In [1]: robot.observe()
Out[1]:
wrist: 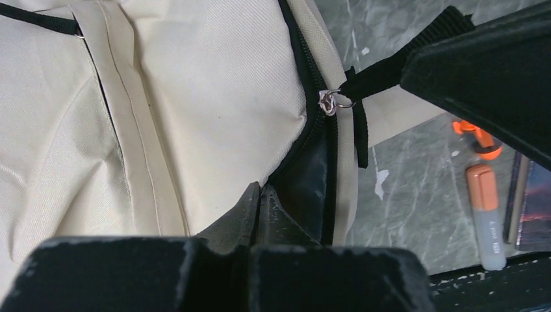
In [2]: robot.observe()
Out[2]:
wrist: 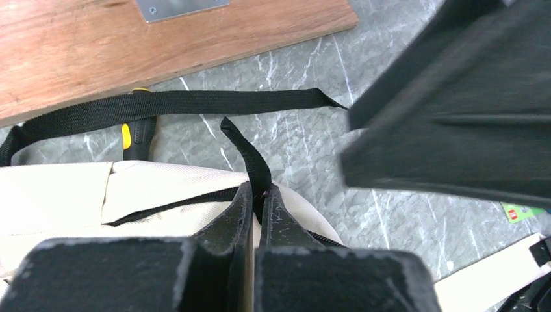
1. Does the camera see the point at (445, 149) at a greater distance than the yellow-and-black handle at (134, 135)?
No
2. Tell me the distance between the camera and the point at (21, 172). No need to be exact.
18 cm
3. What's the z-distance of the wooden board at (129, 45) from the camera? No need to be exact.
29 cm
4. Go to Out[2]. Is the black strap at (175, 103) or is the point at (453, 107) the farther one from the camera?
The black strap at (175, 103)
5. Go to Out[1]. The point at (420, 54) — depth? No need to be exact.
8 cm
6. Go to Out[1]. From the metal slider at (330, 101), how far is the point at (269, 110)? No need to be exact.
4 cm
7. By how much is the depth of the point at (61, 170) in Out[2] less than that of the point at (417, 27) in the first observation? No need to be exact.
8 cm
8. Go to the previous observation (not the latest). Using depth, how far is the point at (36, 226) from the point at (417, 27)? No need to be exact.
37 cm
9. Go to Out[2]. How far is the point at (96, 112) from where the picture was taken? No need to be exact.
25 cm
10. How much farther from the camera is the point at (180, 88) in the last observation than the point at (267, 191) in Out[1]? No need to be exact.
18 cm
